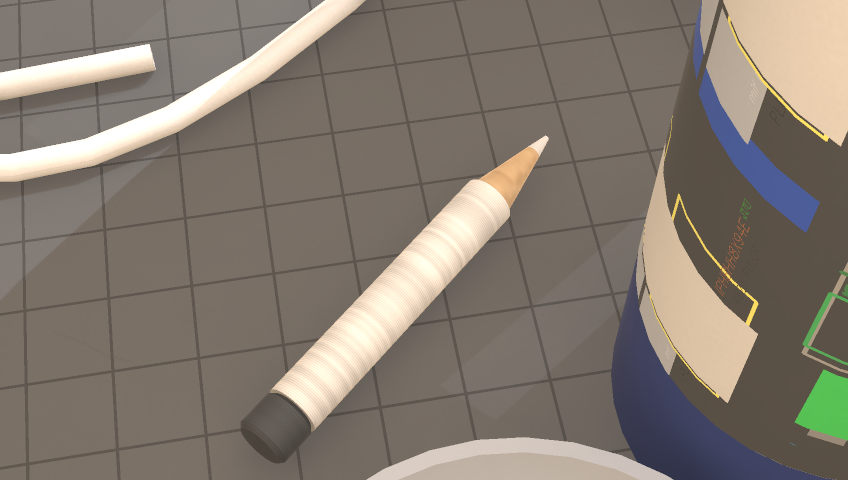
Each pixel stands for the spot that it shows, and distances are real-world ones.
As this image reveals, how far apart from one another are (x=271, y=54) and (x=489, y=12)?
57mm

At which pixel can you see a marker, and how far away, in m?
(385,310), 0.278 m

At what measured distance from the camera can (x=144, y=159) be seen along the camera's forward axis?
314 mm

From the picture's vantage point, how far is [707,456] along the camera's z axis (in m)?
0.243

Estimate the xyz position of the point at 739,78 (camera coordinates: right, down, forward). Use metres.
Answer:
(0.042, -0.021, 0.177)

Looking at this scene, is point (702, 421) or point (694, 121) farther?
point (702, 421)

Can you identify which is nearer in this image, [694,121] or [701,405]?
[694,121]

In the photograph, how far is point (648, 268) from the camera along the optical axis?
23.6cm

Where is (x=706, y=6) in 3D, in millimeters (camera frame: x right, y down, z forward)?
(40, -33, 187)

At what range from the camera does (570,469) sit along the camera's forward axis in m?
0.247

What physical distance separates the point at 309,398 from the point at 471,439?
0.035 m

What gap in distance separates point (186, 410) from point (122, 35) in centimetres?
10.6

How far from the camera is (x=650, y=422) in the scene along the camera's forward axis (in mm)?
257

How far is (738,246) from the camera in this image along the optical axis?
7.69 inches

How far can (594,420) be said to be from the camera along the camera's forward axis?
0.911ft

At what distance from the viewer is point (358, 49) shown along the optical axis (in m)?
0.332

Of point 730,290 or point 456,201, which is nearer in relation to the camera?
point 730,290
